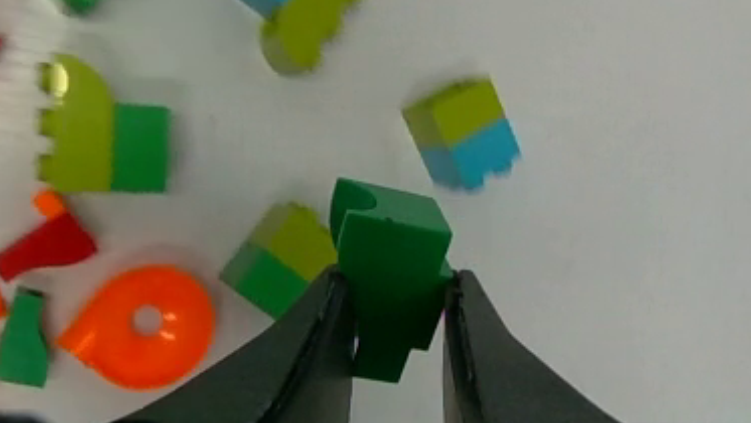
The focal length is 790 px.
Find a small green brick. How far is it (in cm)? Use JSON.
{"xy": [462, 107], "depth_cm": 33.3}
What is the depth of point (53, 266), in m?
0.286
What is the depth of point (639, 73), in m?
0.411
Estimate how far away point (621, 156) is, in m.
0.409
